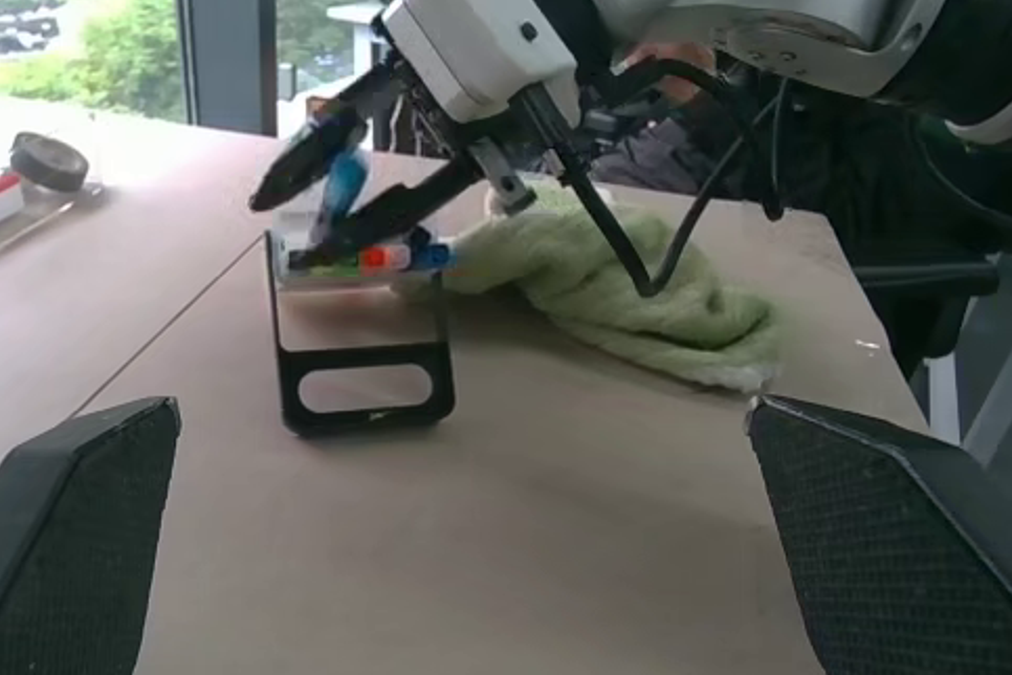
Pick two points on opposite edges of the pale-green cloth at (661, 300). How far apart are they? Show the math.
Physical span ≈ 16.0 cm
Edge pixels: (476, 227), (778, 346)
Span in the image = √((778 − 476)² + (346 − 227)²) = 325 px
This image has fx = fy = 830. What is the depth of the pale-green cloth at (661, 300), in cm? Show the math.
Distance from the camera = focal length × physical span ÷ span in the image = 830 × 16.0 ÷ 325 = 40.9 cm
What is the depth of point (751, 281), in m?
0.516
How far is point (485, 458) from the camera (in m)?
0.351
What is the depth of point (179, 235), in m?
0.524
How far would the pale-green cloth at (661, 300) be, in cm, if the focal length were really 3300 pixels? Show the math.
Distance from the camera = focal length × physical span ÷ span in the image = 3300 × 16.0 ÷ 325 = 162.5 cm
